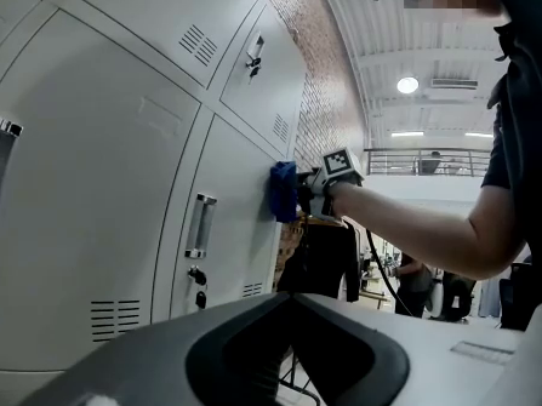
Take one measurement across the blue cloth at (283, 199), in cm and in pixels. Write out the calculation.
True size: about 15.4 cm
Opposite edges: (283, 163), (283, 222)
Apparent size = 222 - 163 = 59 px
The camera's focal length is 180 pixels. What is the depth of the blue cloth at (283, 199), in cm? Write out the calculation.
Depth = focal length * true size / apparent size = 180 * 15.4 / 59 = 47.0 cm
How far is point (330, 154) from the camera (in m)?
0.397
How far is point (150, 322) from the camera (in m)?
0.202
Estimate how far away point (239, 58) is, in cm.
32.8
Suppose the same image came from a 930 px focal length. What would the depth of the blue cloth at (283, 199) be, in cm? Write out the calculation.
Depth = focal length * true size / apparent size = 930 * 15.4 / 59 = 242.7 cm
